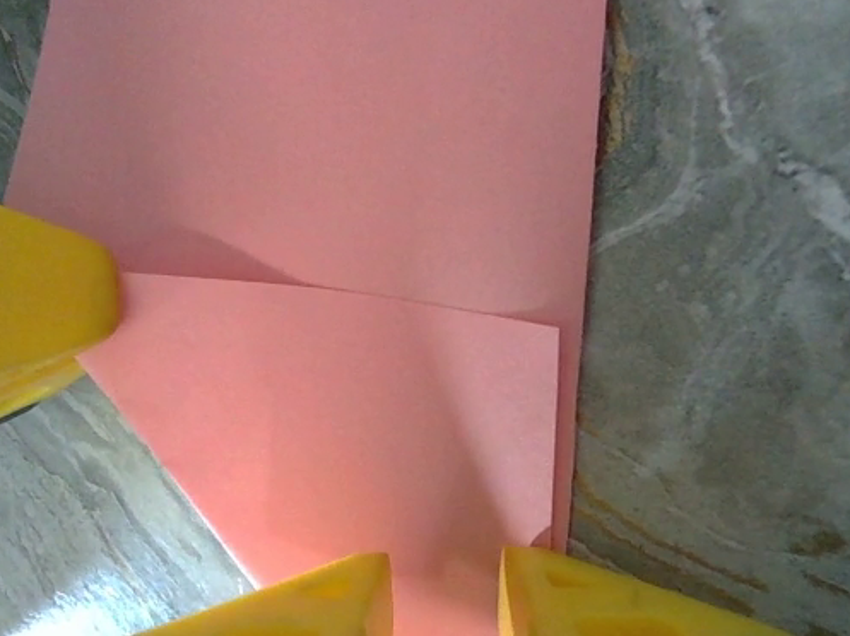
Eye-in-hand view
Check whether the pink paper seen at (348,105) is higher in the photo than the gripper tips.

yes

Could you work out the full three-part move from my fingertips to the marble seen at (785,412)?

37 millimetres right / 32 millimetres up / 7 millimetres back

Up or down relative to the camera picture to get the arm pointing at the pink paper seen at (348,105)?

up

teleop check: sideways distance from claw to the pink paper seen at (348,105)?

14 millimetres left

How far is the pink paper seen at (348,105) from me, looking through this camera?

roughly 94 millimetres

